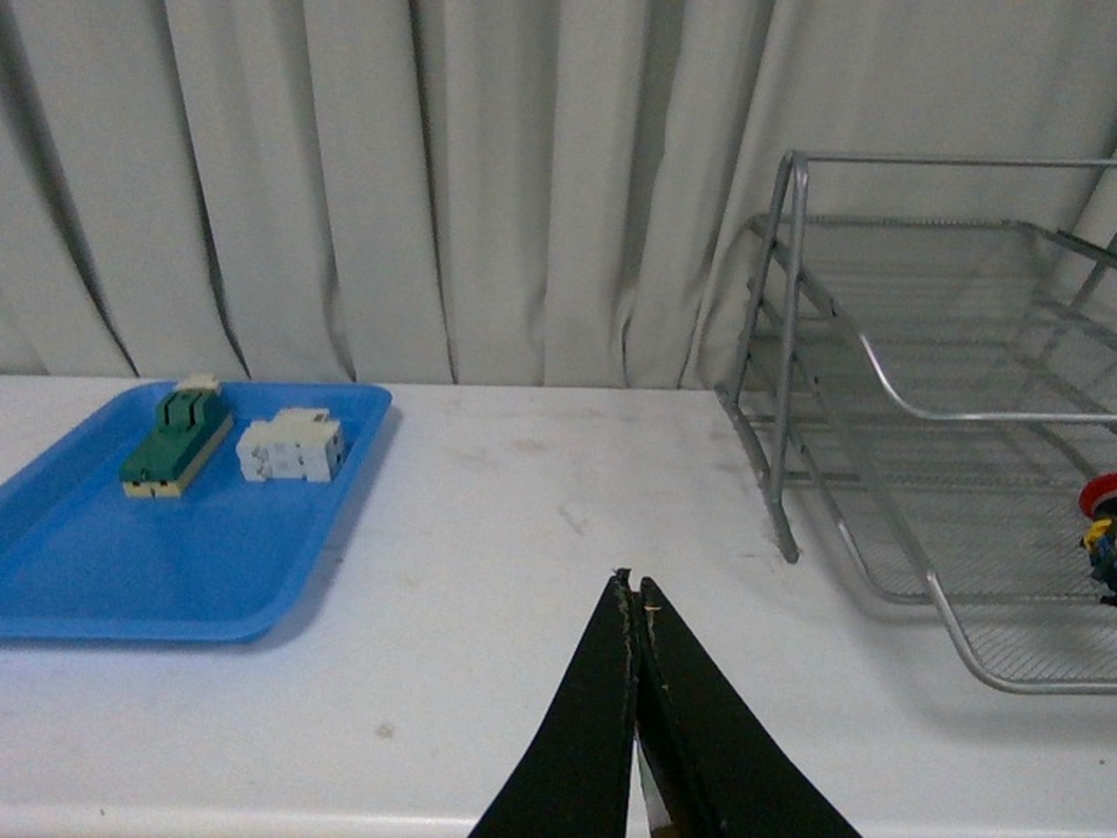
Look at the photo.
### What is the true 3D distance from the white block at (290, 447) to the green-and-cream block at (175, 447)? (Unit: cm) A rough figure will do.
10 centimetres.

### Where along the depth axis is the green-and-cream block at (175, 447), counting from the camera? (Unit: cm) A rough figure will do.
57 centimetres.

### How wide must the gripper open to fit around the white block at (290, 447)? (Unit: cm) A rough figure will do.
8 centimetres.

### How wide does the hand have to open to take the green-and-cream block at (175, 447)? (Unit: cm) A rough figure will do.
5 centimetres.

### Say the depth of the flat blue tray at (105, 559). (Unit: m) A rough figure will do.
0.50 metres.

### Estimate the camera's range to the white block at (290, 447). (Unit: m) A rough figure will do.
0.57 metres.

